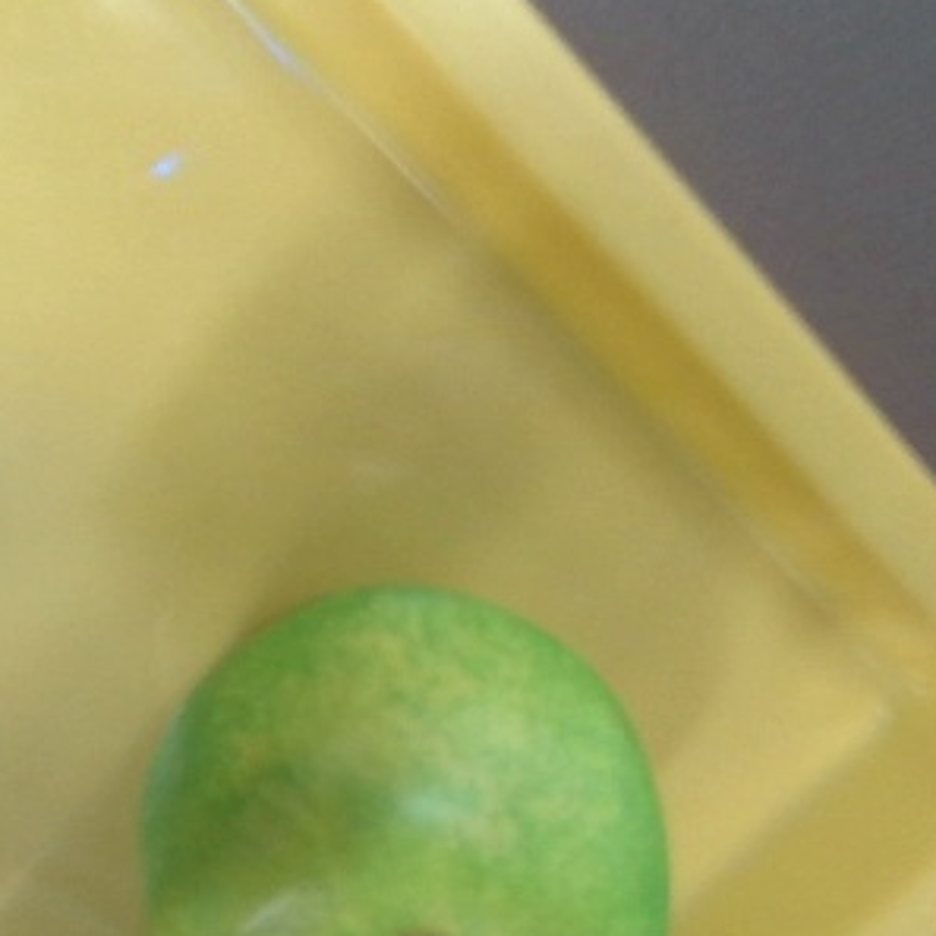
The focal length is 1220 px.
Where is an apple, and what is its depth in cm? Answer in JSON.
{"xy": [404, 858], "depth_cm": 15.8}
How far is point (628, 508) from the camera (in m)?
0.211
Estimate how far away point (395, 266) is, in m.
0.189
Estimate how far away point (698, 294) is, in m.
0.165
